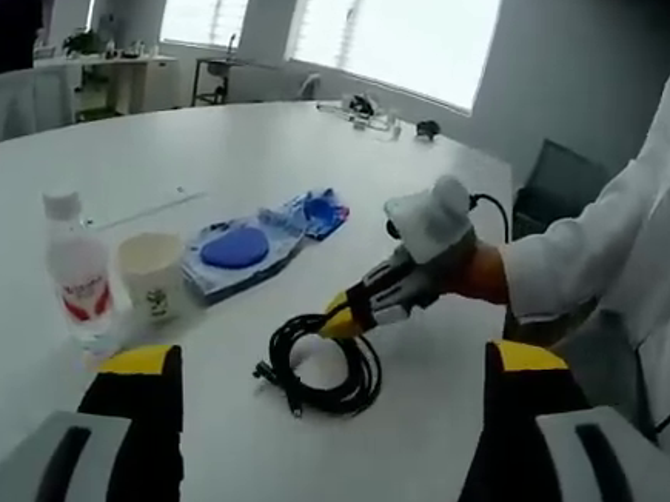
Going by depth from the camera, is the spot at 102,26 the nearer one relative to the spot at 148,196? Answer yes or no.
No

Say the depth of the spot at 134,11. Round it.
3.3 m

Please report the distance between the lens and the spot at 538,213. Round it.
1.6 m

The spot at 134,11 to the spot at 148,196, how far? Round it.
5.3 m

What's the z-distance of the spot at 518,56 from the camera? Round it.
1.7 m

